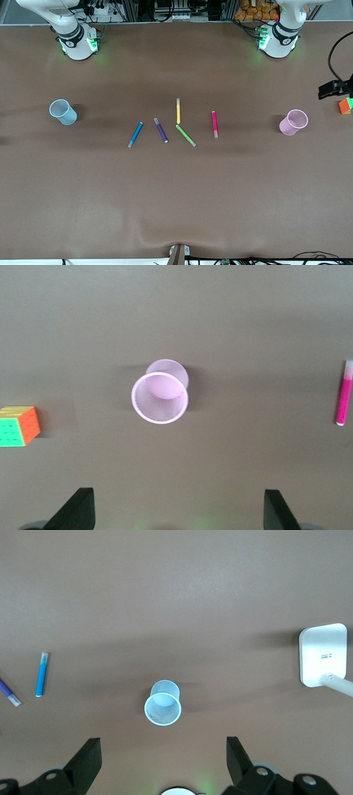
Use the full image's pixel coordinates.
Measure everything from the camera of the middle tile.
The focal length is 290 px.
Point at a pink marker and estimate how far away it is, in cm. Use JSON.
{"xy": [343, 392], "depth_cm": 55.3}
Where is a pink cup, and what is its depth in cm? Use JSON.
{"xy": [159, 392], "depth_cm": 56.0}
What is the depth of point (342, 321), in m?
0.512
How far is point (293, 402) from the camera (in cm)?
57.0
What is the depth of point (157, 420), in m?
0.486
